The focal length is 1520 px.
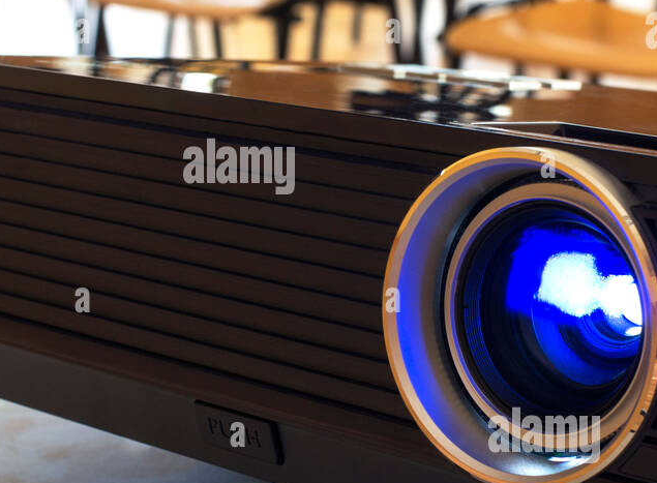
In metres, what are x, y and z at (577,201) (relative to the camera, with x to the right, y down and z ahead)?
(0.12, -0.02, 0.74)

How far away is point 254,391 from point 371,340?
92 mm

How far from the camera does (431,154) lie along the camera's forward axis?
800 mm

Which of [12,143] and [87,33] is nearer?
[12,143]

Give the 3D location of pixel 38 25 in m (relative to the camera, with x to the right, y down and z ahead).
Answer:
(-0.91, -0.68, 4.71)

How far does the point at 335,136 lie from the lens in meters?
0.83

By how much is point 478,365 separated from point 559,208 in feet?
0.32

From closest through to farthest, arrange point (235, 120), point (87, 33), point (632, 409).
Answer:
point (632, 409), point (235, 120), point (87, 33)

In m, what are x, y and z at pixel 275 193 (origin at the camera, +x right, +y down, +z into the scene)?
(-0.03, -0.03, 0.87)

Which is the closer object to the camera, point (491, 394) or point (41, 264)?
point (491, 394)

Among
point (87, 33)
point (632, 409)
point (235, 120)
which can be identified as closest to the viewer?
point (632, 409)

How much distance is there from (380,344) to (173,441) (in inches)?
7.6

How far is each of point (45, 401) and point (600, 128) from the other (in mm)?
424

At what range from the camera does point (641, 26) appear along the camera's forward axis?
2252 mm

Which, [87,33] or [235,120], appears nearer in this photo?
[235,120]

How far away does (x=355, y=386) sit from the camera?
0.85 m

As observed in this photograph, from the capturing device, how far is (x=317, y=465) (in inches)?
35.7

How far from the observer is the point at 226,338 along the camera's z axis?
901 mm

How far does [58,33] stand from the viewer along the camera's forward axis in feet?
15.0

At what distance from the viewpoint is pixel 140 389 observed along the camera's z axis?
0.96 metres

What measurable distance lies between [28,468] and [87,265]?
0.86 feet

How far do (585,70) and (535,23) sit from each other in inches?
9.8

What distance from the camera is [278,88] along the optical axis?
0.94 meters
